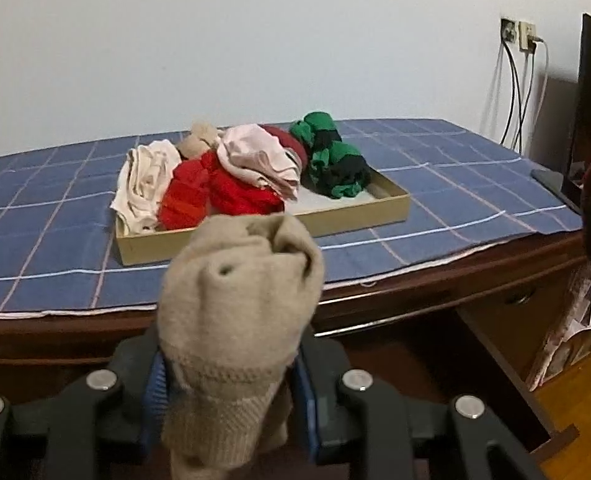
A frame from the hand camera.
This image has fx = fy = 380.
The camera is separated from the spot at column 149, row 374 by 76 mm.
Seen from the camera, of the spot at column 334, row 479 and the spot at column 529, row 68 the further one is the spot at column 529, row 68.
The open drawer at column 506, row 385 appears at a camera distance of 308 mm.
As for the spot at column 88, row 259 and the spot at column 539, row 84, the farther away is the spot at column 539, row 84.
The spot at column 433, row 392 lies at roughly 380 mm from the camera.
